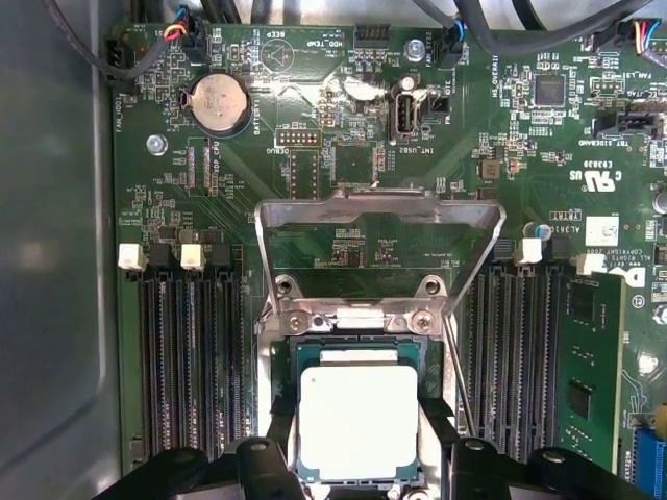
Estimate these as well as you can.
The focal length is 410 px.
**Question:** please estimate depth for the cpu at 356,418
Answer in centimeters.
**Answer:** About 14.6 centimeters

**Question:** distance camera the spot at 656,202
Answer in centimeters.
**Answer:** About 15.9 centimeters

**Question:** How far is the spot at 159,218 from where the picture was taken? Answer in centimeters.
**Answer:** About 15.3 centimeters

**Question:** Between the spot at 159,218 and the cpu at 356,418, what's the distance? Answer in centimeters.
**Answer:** About 10.3 centimeters

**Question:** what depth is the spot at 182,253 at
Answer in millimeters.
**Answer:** About 137 millimeters

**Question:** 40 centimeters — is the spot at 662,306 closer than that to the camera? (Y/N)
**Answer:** Y

